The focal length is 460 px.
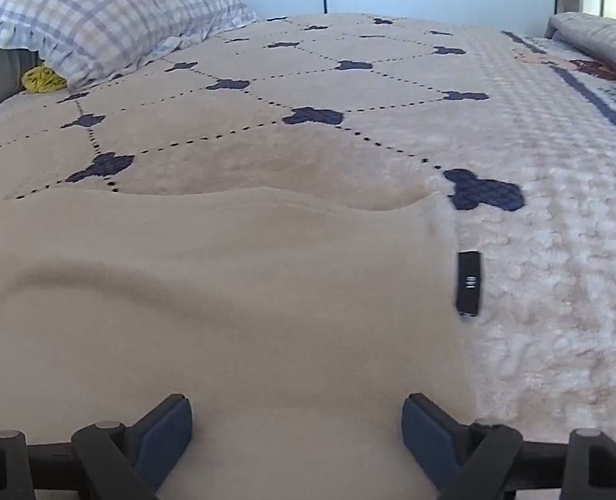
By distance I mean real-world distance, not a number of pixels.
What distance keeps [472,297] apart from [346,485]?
0.106 meters

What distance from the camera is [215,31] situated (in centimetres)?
108.4

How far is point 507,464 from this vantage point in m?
0.072

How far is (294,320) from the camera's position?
0.186m

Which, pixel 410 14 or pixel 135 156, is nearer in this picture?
pixel 135 156

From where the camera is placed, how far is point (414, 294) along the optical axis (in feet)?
0.653

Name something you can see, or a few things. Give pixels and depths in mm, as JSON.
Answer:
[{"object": "small black tag", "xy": [468, 283], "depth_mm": 202}]

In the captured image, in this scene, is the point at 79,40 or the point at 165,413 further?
the point at 79,40

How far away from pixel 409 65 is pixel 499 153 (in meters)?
0.382

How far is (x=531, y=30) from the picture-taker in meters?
1.431

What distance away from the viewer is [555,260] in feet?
0.754

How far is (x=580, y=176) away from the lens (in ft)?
1.000

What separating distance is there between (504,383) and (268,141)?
0.289 metres

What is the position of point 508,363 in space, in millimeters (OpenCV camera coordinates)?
(83, 45, 174)

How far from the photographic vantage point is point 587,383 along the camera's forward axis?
159 millimetres

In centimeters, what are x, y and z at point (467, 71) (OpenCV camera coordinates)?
(23.6, -26.9, 62.8)

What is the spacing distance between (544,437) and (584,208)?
0.190 meters

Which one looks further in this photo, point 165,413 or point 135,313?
point 135,313
